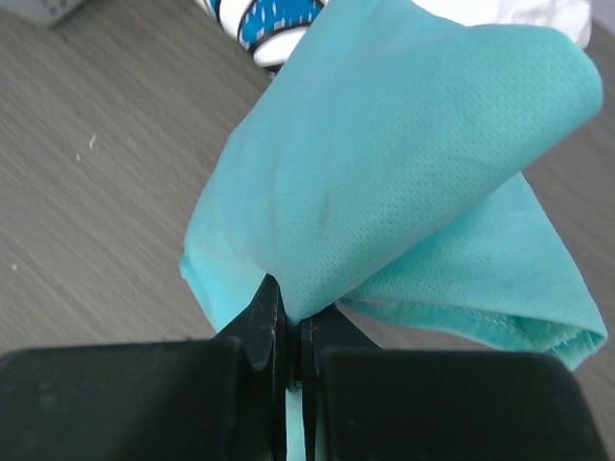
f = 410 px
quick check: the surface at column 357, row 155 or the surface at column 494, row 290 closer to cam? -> The surface at column 357, row 155
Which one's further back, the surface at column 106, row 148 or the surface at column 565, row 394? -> The surface at column 106, row 148
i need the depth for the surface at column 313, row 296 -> 10.6 centimeters
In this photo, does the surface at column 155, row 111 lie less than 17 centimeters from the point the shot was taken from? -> No
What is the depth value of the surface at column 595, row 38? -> 34.8 centimeters
